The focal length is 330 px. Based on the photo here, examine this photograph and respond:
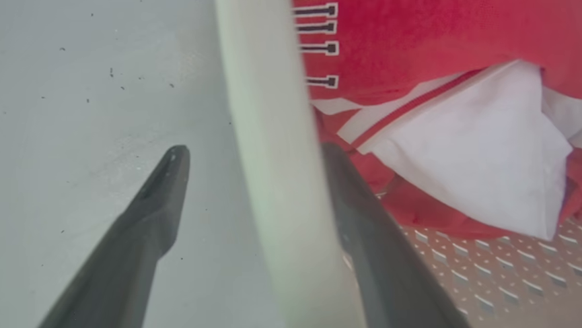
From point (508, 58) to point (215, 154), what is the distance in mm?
170

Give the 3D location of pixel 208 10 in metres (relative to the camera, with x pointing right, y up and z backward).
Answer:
(-0.050, 0.094, -0.190)

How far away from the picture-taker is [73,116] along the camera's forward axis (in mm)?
201

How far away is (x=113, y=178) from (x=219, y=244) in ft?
0.294

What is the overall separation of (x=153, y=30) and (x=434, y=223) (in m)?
0.199

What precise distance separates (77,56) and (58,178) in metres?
0.085

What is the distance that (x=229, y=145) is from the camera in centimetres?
22.3

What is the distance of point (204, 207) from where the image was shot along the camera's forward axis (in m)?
0.237

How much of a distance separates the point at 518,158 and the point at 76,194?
0.850ft

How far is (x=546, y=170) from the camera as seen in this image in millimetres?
157

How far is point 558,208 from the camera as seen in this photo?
6.53 inches

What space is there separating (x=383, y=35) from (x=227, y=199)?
0.155 m

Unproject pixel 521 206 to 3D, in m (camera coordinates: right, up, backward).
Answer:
(0.106, -0.019, -0.161)

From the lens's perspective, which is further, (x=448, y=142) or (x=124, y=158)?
(x=124, y=158)

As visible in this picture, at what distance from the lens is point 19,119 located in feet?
0.644

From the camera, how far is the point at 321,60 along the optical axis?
142 millimetres

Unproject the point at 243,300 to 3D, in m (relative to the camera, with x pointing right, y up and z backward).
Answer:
(-0.038, -0.108, -0.268)

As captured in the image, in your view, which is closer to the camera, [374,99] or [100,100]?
[374,99]

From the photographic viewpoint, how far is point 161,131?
0.214m

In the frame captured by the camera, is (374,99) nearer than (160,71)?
Yes

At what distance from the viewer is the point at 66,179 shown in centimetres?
21.5
